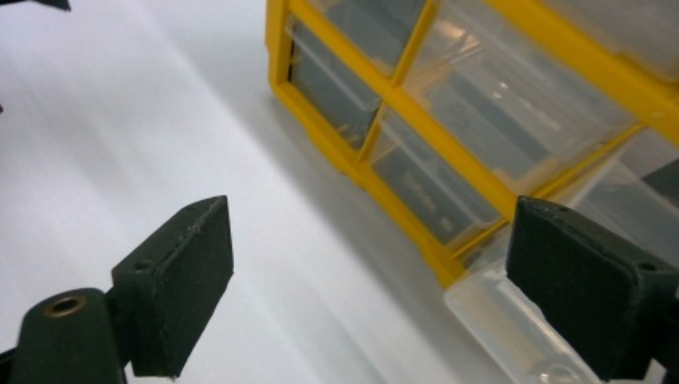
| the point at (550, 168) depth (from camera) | 7.7 inches |
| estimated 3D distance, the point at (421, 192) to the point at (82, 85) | 13.5 inches |
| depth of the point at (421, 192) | 11.6 inches |
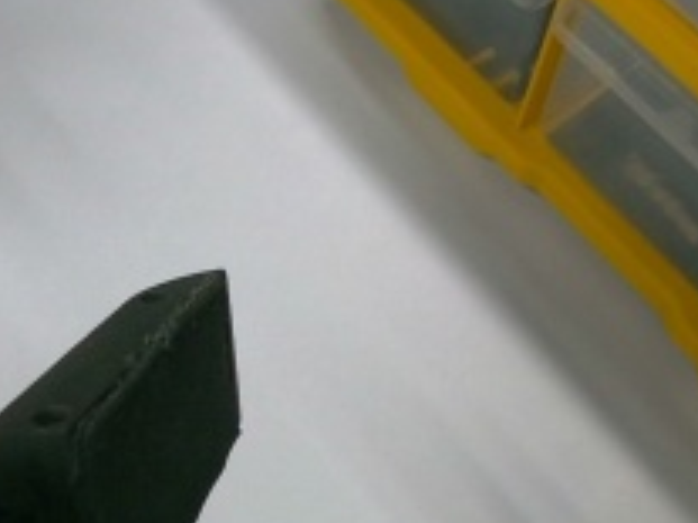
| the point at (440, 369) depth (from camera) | 11.3 inches |
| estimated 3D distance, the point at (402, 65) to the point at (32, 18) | 6.8 inches |
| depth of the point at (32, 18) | 14.3 inches |
